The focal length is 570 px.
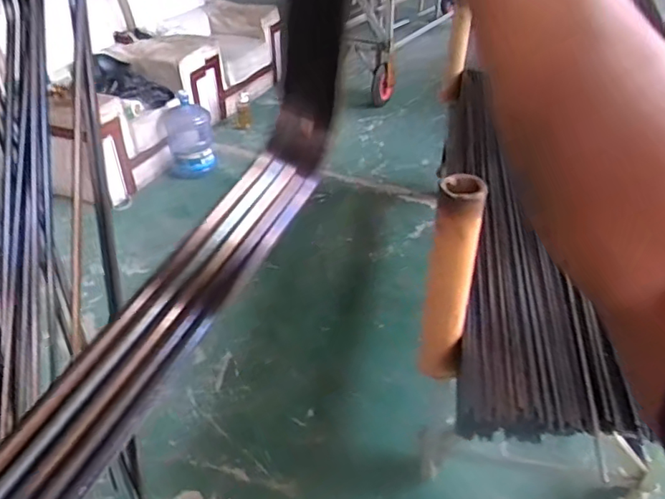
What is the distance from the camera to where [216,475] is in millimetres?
1783

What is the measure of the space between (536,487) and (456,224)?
2.961 feet

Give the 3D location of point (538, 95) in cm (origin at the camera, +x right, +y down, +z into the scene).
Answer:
(13.1, -9.8, 36.0)

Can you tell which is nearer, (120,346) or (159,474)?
(120,346)

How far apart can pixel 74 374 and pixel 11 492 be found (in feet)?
0.197

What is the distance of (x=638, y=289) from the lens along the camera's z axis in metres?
0.305

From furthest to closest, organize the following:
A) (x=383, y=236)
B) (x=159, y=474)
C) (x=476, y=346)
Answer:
(x=383, y=236)
(x=159, y=474)
(x=476, y=346)

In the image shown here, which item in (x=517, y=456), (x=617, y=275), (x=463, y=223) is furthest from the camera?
(x=517, y=456)

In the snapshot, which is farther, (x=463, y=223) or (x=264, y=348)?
(x=264, y=348)

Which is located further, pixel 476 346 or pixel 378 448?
pixel 378 448

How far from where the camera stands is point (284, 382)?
6.433ft

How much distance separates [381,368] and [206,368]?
25.65 inches

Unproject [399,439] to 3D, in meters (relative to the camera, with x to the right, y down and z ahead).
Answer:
(0.221, 0.624, 1.867)

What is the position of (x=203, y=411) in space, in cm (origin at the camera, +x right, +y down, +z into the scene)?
(-46.0, 58.1, 202.7)

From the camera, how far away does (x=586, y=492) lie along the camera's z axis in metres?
1.503

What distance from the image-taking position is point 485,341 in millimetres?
1299

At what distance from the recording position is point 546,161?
399mm

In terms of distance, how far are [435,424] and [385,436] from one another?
212mm

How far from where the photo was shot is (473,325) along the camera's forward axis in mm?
1286

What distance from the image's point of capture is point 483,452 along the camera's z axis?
5.282 feet

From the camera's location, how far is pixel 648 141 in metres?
0.274

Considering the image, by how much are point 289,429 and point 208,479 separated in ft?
0.978

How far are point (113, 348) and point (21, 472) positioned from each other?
0.238 ft
